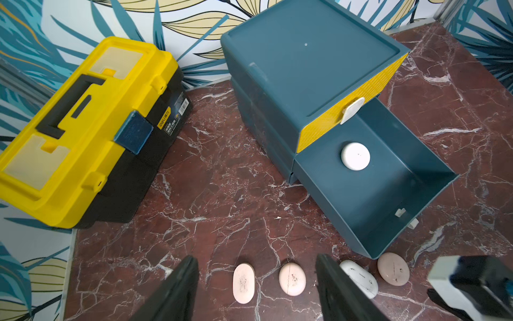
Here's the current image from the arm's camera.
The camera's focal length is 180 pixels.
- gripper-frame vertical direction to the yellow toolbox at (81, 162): down
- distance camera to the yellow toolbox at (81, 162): 29 cm
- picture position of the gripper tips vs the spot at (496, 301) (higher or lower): higher
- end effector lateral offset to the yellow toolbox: 28 cm left
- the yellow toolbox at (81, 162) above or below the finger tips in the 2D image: above
